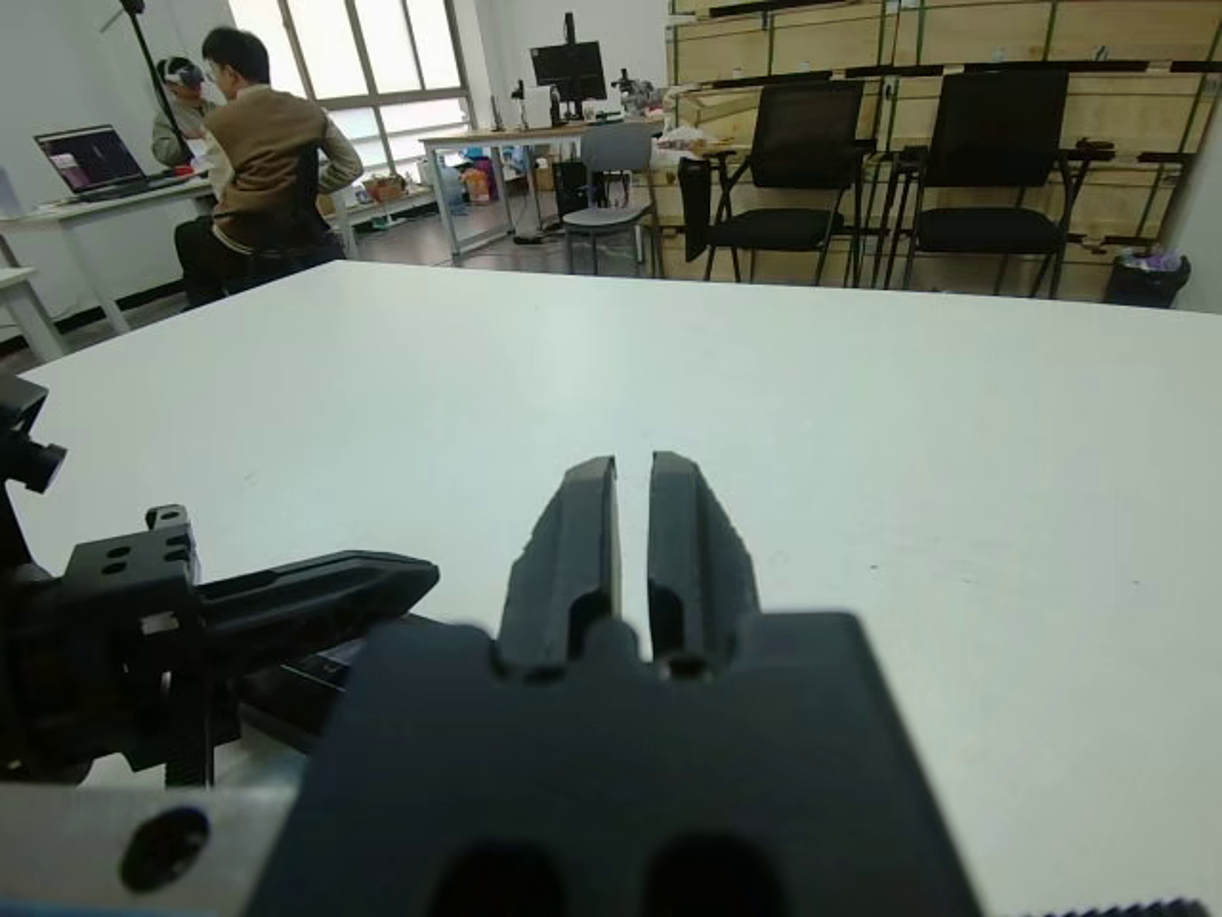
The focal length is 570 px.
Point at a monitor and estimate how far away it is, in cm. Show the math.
Position in the image: (90, 157)
Edge pixels: (83, 128), (96, 188)
Size in the image = sqrt((96 - 83)**2 + (188 - 128)**2) = 61 px
Real size ~ 25.2 cm
Depth = focal length * real size / size in the image = 570 * 25.2 / 61 = 235.5 cm
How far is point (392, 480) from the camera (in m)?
0.361
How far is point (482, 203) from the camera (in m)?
5.016
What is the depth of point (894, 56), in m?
2.129
